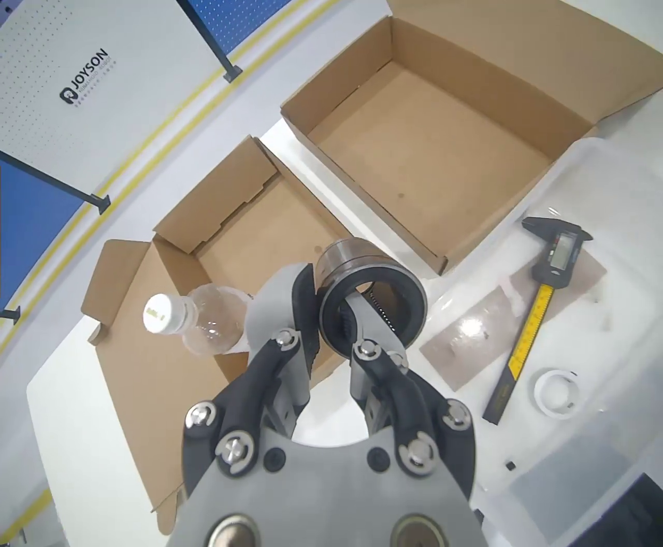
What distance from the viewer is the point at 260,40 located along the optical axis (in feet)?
5.847

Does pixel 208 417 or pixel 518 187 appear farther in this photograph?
pixel 518 187

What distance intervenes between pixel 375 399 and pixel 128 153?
2616 millimetres

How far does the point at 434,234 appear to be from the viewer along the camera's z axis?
311 mm

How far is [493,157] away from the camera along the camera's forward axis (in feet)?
1.013

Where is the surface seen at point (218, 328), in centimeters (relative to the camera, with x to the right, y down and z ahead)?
(-9.3, 3.7, 21.1)

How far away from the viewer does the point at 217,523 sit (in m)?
0.048

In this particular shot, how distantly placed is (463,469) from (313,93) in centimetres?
44.9

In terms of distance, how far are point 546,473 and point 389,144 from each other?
1.435 feet

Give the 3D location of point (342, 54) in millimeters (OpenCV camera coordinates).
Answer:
(21, -333, 341)

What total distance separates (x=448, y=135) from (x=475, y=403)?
0.343m

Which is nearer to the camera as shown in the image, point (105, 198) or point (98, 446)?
point (98, 446)

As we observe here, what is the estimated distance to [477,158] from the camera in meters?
0.314

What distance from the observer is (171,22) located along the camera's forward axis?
4.680 feet

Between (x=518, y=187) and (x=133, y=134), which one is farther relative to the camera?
(x=133, y=134)

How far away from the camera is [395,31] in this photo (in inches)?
13.42

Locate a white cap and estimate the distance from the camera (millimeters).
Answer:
(162, 314), 178 millimeters

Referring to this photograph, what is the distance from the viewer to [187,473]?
6.0 centimetres
